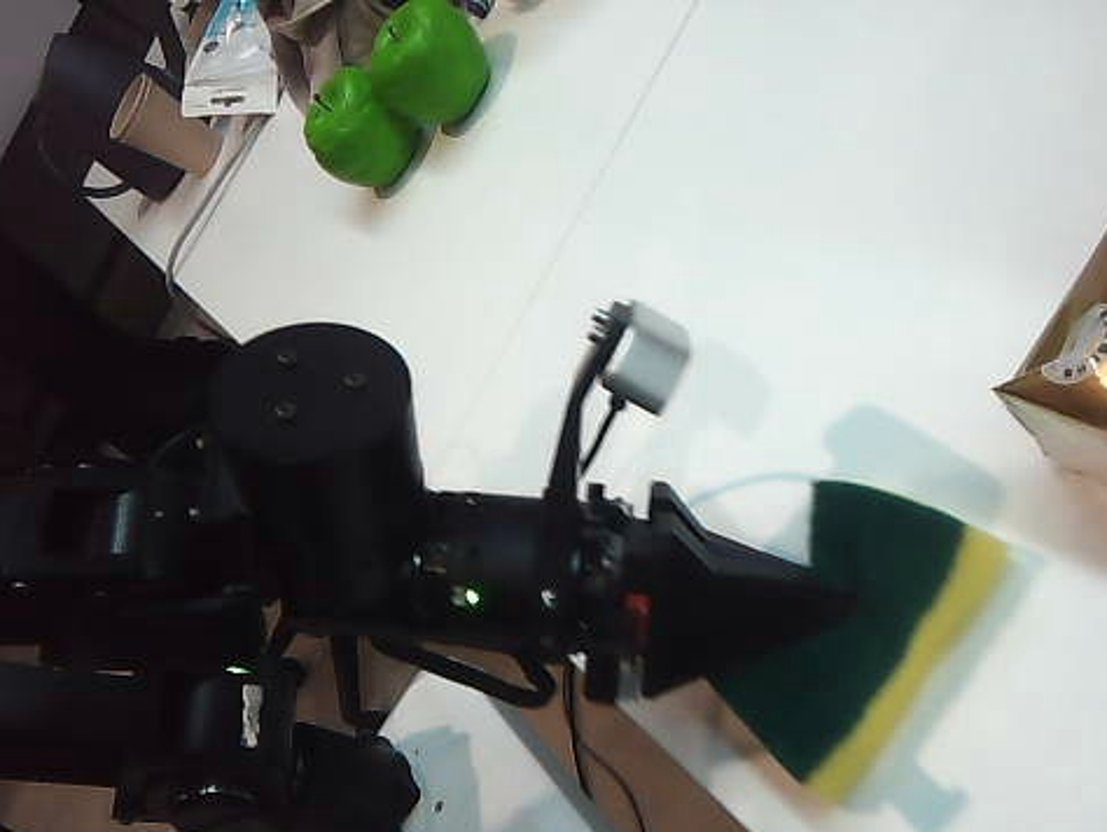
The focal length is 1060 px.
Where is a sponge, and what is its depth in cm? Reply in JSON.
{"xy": [874, 618], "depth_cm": 37.5}
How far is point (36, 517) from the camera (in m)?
0.357
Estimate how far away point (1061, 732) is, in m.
0.325
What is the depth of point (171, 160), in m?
1.226
